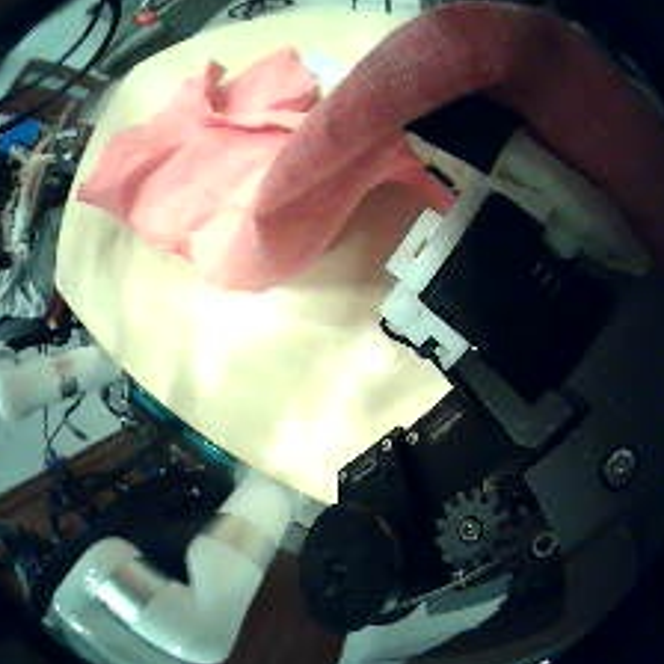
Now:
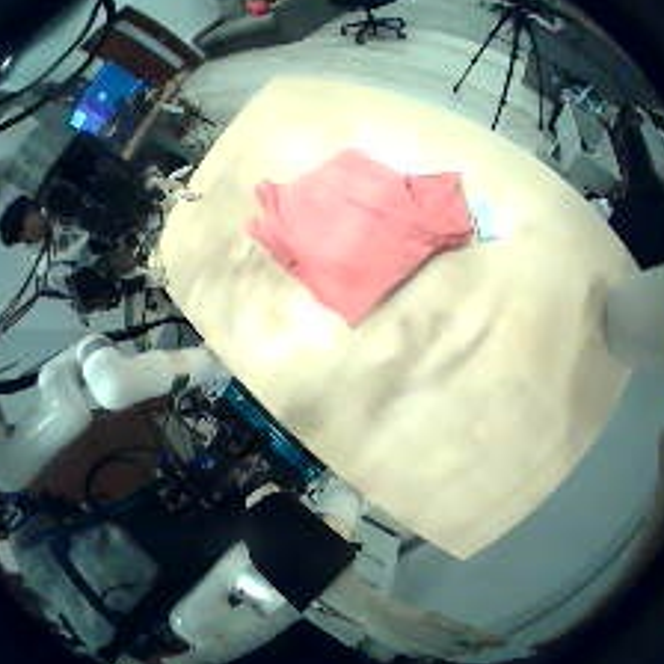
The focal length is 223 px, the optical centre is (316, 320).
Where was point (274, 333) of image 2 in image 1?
[131, 302]
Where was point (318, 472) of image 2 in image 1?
[236, 462]
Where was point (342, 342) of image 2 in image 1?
[185, 282]
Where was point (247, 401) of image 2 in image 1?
[147, 394]
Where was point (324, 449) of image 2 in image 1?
[214, 429]
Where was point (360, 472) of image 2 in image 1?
[264, 453]
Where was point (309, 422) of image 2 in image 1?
[187, 398]
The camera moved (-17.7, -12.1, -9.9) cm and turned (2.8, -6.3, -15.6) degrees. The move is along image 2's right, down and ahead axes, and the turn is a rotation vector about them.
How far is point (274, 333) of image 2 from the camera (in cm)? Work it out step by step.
In image 1: (131, 302)
Lens distortion: too large to triangulate
Estimated depth ≈ 44.9 cm
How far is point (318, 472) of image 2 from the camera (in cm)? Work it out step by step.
In image 1: (236, 462)
Lens distortion: too large to triangulate
Estimated depth ≈ 45.2 cm
